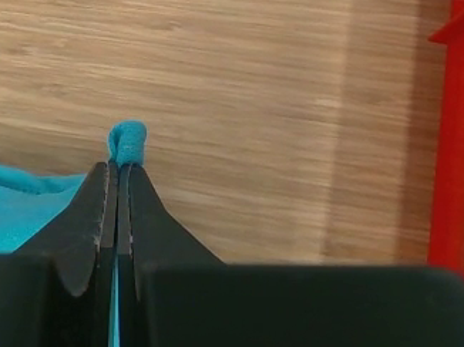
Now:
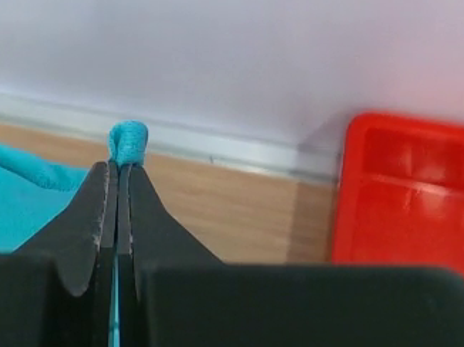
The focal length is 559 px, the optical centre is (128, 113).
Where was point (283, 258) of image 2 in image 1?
[333, 132]
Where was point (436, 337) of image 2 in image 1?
on the gripper
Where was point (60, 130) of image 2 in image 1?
out of view
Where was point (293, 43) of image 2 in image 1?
out of view
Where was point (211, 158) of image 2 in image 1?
out of view
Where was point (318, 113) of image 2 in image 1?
out of view
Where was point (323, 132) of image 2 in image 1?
out of view
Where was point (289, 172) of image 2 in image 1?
out of view
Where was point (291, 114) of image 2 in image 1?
out of view
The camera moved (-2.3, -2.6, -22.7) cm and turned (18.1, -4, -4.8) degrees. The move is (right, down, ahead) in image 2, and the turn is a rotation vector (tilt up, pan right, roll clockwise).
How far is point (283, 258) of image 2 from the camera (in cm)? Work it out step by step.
Same point in image 1: (333, 132)
Lens distortion: small
Corrected for the turn = (333, 132) rotated by (-18.1, 4, 4.8) degrees = (385, 342)
Shift in x = 385 − 283 = 102 px
Pixels from centre = 385 − 128 = 257 px
Depth = (focal length × move right − pixels from centre × move ahead) / shift = (559 × (-2.3) − 257 × (-22.7)) / 102 = (-1285.7 − (-5833.9)) / 102 = 4548.2 / 102 = 44.6 cm
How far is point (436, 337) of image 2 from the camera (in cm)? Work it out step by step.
Same point in image 1: it moves with the camera, so can't triangulate
Estimated depth ≈ 3.2 cm
